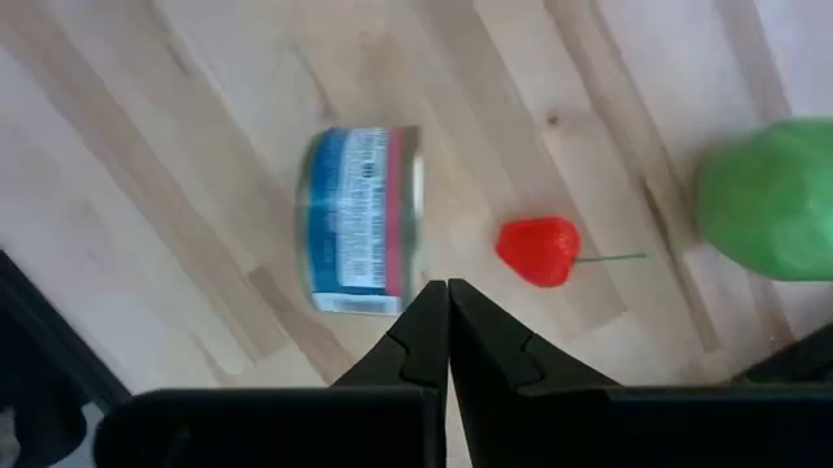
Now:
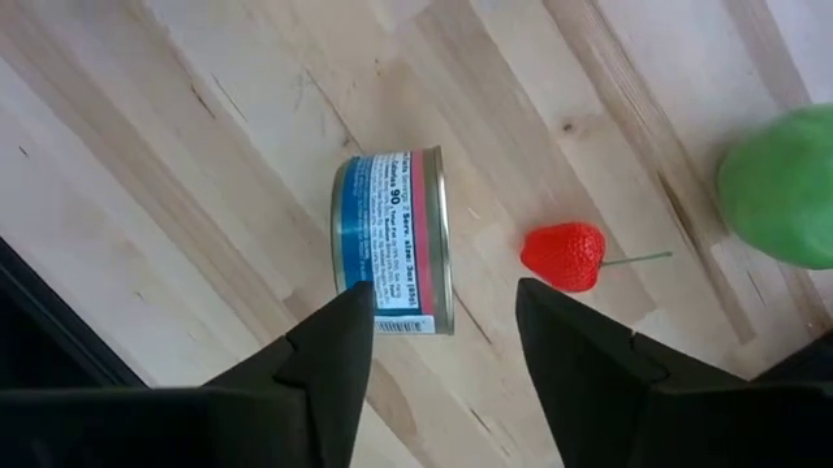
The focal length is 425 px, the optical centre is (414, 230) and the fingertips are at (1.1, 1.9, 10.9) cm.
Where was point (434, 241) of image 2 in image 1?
[406, 221]
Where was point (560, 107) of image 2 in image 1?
[547, 98]
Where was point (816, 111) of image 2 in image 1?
[798, 124]
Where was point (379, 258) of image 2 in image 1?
[345, 232]
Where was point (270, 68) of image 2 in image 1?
[251, 30]
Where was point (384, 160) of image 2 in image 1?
[360, 133]
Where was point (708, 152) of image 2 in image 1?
[690, 159]
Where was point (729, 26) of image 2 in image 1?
[720, 32]
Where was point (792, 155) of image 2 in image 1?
[770, 167]
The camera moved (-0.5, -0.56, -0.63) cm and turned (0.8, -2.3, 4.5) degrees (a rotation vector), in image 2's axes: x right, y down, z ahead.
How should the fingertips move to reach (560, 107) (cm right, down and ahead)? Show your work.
In image 1: (547, 98)
Lens distortion: small
Without the rotation = (547, 98) rotated by (-0.8, 2.3, -4.5) degrees = (555, 92)
Disparity in y = 92 - 107 = -15 px
Pixels from centre = 92 - 230 = -138 px
Depth = (focal length × move down - pixels from centre × move ahead) / disparity = (425 × (-0.56) - (-138) × (-0.63)) / (-15) = (-238 - 86.94) / (-15) = -324.94 / (-15) = 21.7 cm
Right of the camera = (x - centre x) × depth / focal length = (560 - 414) × 21.7 / 425 = 7.5 cm
Down from the camera = (y - centre y) × depth / focal length = (107 - 230) × 21.7 / 425 = -6.3 cm
From the fingertips = (right, down, depth) - fingertips = (7.5, -6.3, 21.7) - (1.1, 1.9, 10.9) = (6.4, -8.2, 10.8) cm
Is that point where the fingertips would close? no
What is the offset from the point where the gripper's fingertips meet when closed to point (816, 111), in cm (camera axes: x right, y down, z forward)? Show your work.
In image 1: (798, 124)
Lens distortion: small
Without the rotation = (798, 124) rotated by (-0.8, 2.3, -4.5) degrees = (819, 95)
Disparity in y = 95 - 111 = -16 px
Pixels from centre = 95 - 230 = -135 px
Depth = (focal length × move down - pixels from centre × move ahead) / disparity = (425 × (-0.56) - (-135) × (-0.63)) / (-16) = (-238 - 85.05) / (-16) = -323.05 / (-16) = 20.2 cm
Right of the camera ≈ 19.4 cm
Down from the camera ≈ -5.8 cm
From the fingertips = (right, down, depth) - fingertips = (19.4, -5.8, 20.2) - (1.1, 1.9, 10.9) = (18.3, -7.7, 9.3) cm
Is that point where the fingertips would close? no
